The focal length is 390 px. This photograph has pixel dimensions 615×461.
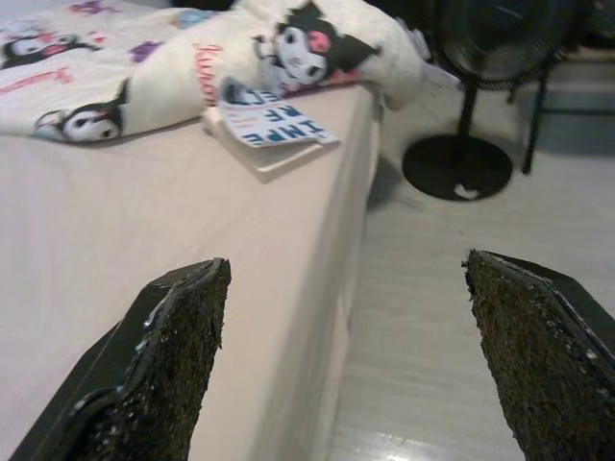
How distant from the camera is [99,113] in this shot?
64.0cm

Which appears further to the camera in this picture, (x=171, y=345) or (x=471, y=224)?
(x=471, y=224)

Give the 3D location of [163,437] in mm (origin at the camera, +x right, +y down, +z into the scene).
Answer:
(-25, 36, 68)

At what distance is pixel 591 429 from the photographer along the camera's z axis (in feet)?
0.199

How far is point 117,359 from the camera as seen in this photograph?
6.2 centimetres

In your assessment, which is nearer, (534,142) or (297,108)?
(297,108)

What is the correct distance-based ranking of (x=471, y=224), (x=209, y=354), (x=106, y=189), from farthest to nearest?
(x=471, y=224), (x=106, y=189), (x=209, y=354)

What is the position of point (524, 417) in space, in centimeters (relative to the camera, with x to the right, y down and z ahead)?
(4.2, 3.7, 7.8)

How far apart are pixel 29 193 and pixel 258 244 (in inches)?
14.37

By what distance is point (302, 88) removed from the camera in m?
0.734

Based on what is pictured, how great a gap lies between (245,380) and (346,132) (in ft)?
1.416

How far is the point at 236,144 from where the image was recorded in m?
0.607

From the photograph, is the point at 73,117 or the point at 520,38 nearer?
the point at 73,117

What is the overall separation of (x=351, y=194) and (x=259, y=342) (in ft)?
1.075

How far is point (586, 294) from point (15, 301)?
538 mm

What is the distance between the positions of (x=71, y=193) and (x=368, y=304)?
62.3 cm

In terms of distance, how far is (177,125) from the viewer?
0.685 meters

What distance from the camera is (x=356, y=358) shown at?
0.827 metres

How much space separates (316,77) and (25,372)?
1.990 ft

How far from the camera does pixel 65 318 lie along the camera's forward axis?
1.400 ft

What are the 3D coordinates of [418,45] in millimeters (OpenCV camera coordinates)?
(222, -376, 808)

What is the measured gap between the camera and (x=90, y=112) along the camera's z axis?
644mm

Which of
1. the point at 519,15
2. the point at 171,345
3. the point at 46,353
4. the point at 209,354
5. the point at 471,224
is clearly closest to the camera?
the point at 171,345
